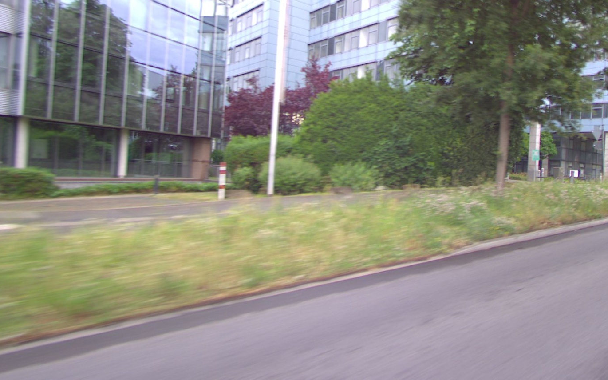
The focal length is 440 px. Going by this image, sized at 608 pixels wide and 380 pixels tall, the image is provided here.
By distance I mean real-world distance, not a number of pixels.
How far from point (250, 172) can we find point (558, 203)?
11.2 metres

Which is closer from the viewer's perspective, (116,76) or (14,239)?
(14,239)

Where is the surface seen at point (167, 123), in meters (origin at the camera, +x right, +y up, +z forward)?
(-8.19, 3.88, 27.18)

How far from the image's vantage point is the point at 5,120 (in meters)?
22.0

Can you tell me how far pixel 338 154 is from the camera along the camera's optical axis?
17553 mm

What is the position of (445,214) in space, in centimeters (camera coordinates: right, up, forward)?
(276, -47, 844)

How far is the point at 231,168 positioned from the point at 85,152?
40.0ft

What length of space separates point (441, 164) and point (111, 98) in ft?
57.3

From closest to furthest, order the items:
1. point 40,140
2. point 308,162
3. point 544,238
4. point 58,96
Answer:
point 544,238, point 308,162, point 58,96, point 40,140

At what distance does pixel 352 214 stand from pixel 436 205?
183cm

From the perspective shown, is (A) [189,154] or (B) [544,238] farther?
(A) [189,154]

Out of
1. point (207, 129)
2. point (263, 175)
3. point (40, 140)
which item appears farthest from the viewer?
point (207, 129)

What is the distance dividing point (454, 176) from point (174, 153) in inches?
734

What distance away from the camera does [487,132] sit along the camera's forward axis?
65.4 feet

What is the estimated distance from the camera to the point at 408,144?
1779cm

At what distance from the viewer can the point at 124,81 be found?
2455 cm

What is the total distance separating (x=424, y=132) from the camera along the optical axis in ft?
58.9

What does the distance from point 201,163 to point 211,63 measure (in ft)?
21.2

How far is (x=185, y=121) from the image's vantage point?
28226 millimetres

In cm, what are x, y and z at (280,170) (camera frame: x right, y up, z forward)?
(-77, 64, 1475)

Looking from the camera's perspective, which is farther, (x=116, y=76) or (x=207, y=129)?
(x=207, y=129)

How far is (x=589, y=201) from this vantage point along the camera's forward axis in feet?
37.5

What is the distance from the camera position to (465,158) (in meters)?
19.4
